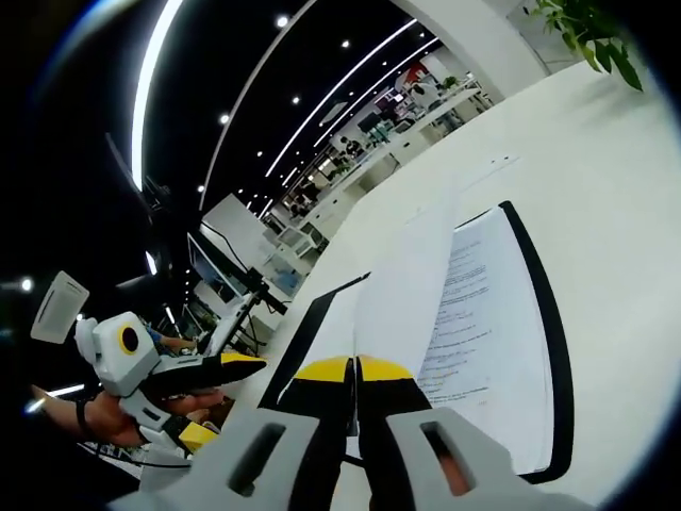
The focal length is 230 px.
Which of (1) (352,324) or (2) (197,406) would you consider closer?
(2) (197,406)

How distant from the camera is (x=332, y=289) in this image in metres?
0.530

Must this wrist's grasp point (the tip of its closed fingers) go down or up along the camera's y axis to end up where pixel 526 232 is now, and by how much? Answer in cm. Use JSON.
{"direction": "up", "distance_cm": 9.3}

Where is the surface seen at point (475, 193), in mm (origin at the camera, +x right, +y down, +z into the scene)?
(223, -119, 341)

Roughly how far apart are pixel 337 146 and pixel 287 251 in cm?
341.6

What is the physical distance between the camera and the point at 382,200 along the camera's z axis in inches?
31.05

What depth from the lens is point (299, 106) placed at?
12.809 feet

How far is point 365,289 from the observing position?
1.312ft

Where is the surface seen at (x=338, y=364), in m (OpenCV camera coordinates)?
(-0.004, 0.047, 0.095)

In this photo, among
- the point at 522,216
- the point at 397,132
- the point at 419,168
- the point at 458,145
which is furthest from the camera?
the point at 397,132

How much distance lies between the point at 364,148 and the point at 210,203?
13.035ft

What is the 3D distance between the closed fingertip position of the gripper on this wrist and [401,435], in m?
0.079

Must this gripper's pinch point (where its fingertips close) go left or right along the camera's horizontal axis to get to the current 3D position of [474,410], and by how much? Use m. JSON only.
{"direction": "right", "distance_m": 0.084}

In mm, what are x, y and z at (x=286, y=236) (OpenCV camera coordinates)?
(-964, -369, 3404)

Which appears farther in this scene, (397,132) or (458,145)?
(397,132)

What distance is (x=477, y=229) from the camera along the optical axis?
0.262 metres

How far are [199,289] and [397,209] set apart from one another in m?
6.302

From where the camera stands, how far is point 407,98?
12.530 ft

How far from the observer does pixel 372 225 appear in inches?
25.99

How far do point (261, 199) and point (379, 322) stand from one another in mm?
5902

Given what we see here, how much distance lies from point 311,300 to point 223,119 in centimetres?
321.6

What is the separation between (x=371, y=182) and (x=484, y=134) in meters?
2.925

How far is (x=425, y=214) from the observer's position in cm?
43.6

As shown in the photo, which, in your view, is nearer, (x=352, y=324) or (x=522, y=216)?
(x=522, y=216)

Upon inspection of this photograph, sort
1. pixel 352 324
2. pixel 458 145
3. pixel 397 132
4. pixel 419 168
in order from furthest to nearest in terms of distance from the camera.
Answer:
pixel 397 132 → pixel 419 168 → pixel 458 145 → pixel 352 324

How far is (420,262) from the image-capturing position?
32.3 cm

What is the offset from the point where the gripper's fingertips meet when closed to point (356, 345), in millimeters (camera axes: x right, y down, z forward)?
(7, 53, 163)
